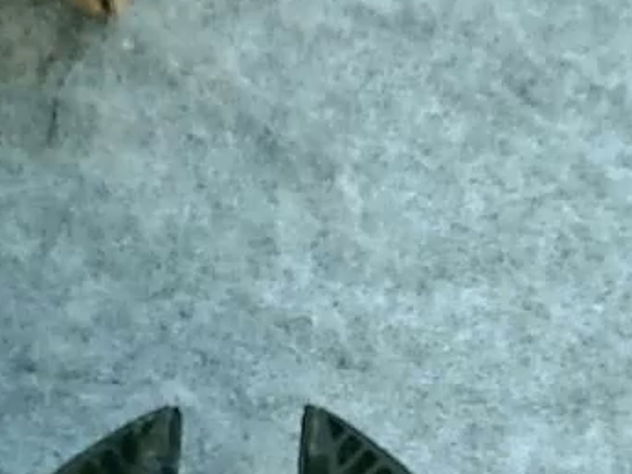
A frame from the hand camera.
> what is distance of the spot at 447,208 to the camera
14.5 centimeters
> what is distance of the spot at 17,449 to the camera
12.4 centimeters
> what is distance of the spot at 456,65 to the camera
15.0 centimeters
